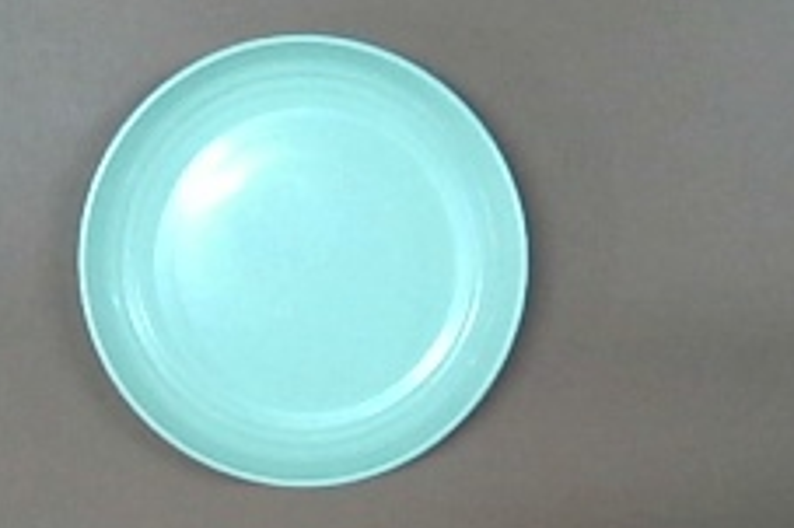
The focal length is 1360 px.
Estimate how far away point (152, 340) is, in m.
0.622
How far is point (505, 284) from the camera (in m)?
0.604
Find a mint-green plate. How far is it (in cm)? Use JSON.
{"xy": [306, 225], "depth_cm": 61.9}
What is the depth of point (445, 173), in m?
0.610
